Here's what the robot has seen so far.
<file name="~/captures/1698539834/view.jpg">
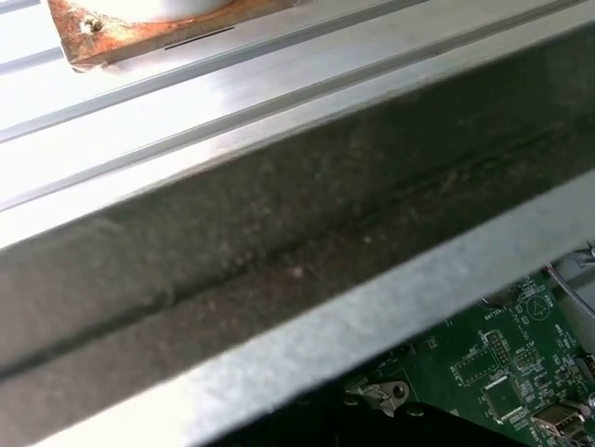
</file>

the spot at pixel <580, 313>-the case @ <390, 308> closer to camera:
the case @ <390, 308>
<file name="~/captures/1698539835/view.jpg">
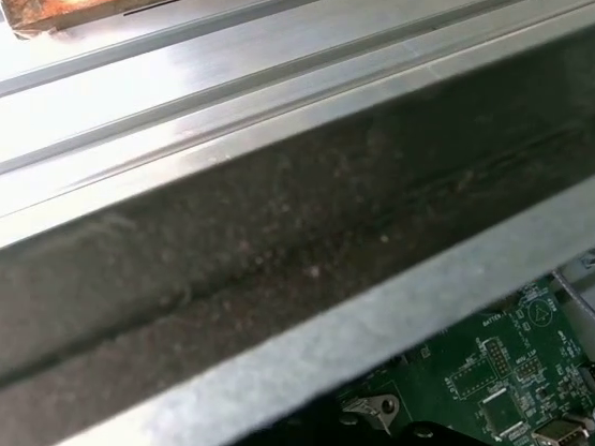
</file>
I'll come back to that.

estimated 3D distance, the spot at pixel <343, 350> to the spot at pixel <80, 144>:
20.6 cm
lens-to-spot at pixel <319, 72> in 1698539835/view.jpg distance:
22.8 cm
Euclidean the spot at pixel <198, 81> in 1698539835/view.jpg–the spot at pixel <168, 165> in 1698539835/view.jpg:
4.8 cm
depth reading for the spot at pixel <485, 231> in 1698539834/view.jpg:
3.1 cm
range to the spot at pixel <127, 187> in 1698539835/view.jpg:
20.0 cm
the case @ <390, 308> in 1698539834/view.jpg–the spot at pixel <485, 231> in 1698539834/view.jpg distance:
1.1 cm
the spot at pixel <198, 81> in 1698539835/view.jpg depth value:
21.6 cm
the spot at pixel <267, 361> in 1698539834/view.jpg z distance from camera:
2.7 cm
